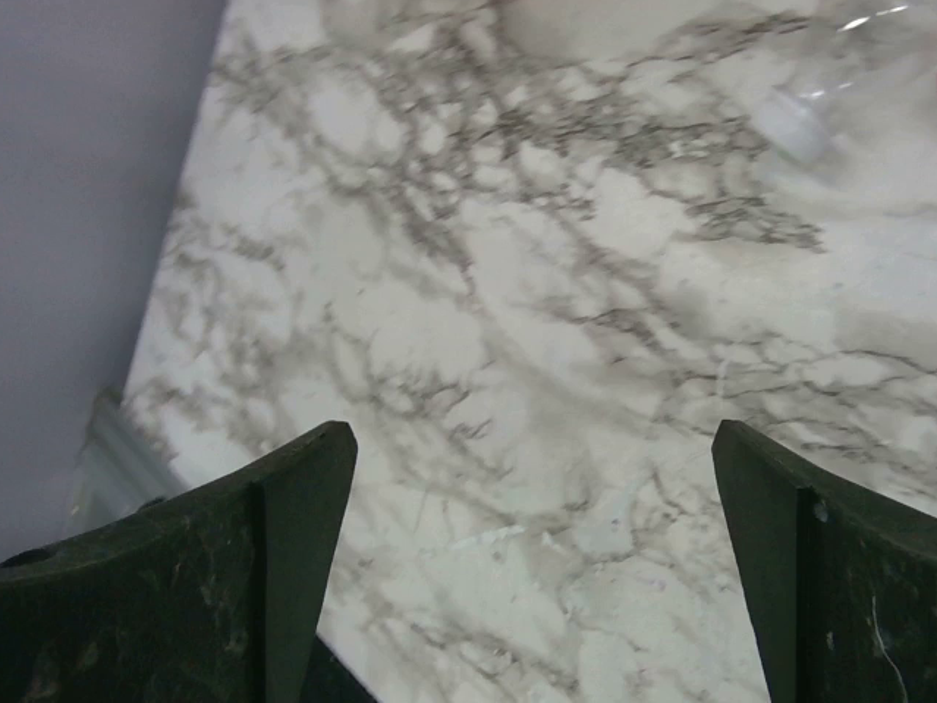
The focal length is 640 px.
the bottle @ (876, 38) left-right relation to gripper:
right
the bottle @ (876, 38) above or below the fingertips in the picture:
above
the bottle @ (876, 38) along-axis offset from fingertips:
201 mm
